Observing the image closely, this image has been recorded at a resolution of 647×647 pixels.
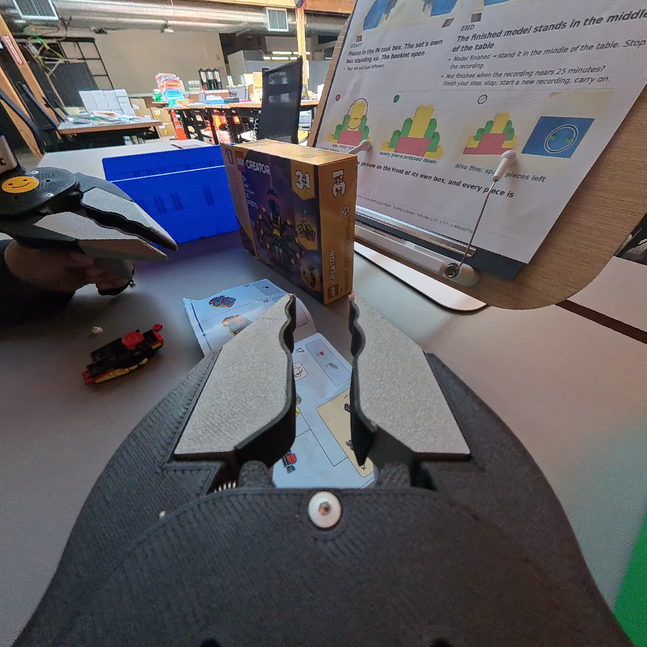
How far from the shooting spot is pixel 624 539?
14.3cm

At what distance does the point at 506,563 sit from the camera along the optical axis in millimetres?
43

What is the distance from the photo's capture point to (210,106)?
12.884 feet

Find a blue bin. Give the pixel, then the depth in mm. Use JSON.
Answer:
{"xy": [175, 196], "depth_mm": 396}

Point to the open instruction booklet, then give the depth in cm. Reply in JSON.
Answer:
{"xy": [238, 308], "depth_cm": 27.9}

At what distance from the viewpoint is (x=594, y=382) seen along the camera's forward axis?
21.8 cm

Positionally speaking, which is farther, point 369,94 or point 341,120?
point 341,120

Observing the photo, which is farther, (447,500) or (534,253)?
(534,253)

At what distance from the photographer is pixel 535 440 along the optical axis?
0.18m

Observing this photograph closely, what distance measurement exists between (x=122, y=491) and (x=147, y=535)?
1.5 cm

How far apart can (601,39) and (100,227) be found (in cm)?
38.0

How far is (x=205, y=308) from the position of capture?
0.971 feet

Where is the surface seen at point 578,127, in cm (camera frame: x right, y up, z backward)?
(16.7, 12.9, -17.8)

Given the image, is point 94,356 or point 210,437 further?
point 94,356

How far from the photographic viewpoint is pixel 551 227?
0.620 feet

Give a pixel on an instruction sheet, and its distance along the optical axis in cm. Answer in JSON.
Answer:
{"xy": [490, 105], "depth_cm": 21.2}

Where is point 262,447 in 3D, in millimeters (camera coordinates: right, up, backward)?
(-15, -30, -67)

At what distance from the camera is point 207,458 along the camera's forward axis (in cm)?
6.2

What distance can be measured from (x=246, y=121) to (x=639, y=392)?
18.130 ft

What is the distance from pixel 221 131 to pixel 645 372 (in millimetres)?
6175
